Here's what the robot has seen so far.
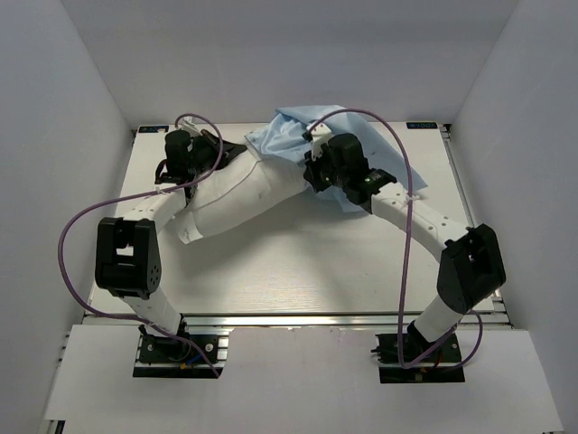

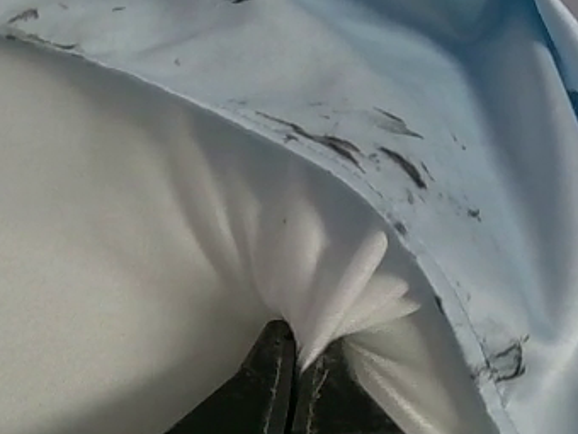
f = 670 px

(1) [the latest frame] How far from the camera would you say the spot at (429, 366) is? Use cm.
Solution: Roughly 14.1 centimetres
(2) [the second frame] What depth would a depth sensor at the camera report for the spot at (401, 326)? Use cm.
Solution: Roughly 14.3 centimetres
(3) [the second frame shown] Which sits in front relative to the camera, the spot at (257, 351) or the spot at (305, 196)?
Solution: The spot at (257, 351)
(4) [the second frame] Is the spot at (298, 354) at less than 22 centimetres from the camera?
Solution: Yes
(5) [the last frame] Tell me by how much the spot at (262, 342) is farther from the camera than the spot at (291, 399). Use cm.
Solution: Roughly 2.9 centimetres
